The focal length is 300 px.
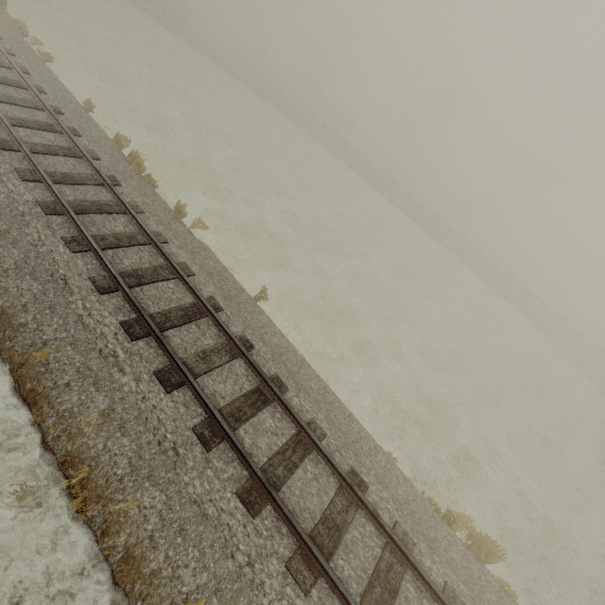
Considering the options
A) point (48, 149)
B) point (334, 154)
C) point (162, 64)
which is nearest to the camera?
point (48, 149)

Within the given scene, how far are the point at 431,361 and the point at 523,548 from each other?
7082 mm

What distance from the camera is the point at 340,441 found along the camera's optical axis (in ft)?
24.3

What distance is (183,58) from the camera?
30.5 meters

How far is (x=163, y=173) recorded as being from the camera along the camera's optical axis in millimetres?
14203

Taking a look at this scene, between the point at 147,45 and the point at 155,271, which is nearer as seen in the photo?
the point at 155,271

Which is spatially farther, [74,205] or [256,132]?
[256,132]

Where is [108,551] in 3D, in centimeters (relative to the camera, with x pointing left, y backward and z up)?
(298, -464, -382)

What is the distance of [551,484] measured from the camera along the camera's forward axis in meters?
12.2

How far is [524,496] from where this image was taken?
10977 millimetres

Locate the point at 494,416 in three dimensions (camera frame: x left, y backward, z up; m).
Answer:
(-8.78, -13.80, -5.20)

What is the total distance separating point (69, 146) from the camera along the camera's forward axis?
992cm

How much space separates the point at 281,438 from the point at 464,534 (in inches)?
243

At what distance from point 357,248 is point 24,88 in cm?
1679

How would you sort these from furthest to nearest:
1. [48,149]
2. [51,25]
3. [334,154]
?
[334,154], [51,25], [48,149]

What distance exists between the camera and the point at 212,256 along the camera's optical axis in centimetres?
1008

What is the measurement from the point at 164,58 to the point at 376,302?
29461 mm

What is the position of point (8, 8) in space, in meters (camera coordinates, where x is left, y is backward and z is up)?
(17.23, -17.70, 17.18)

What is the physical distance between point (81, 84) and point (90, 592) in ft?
70.8

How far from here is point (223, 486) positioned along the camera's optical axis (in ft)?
17.9

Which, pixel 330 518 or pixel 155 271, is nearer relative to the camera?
pixel 330 518

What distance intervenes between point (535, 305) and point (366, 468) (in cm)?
3282

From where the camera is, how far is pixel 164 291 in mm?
7785
